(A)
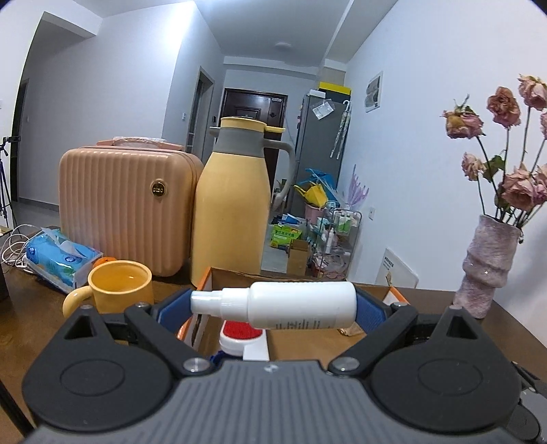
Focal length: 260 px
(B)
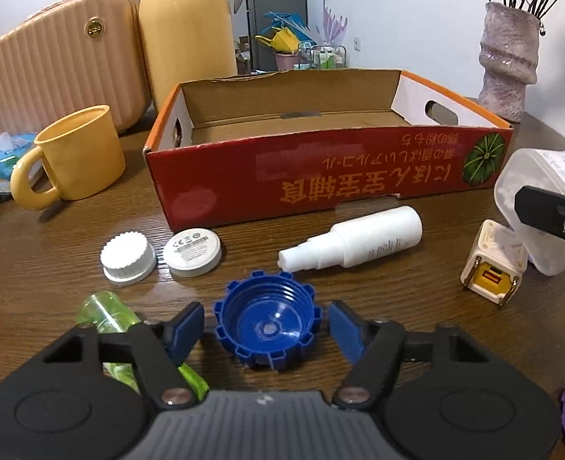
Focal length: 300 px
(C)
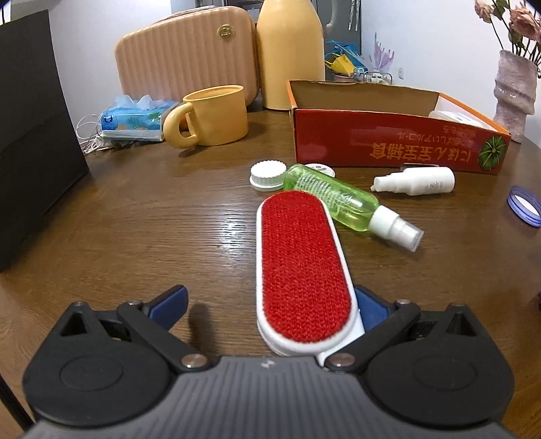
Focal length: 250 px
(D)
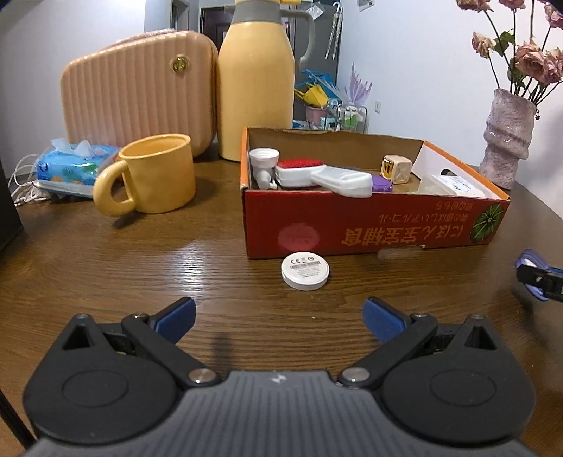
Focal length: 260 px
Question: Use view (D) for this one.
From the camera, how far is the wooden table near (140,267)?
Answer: 23 centimetres.

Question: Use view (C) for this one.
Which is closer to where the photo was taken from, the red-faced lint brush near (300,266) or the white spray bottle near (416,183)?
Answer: The red-faced lint brush.

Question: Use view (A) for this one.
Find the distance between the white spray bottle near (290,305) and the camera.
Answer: 13 centimetres.

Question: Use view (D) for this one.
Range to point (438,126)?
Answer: 103 centimetres.

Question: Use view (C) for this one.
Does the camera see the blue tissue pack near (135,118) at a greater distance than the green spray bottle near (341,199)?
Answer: Yes.

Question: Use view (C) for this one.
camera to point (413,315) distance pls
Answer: 8 centimetres.

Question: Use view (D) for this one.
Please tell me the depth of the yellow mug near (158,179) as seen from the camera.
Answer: 28 centimetres.

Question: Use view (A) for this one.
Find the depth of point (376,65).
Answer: 191 centimetres.

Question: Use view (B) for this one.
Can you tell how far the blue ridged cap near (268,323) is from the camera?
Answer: 15 centimetres.

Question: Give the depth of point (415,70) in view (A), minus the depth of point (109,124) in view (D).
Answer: 85 centimetres.

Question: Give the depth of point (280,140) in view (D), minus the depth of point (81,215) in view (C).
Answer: 14 centimetres.

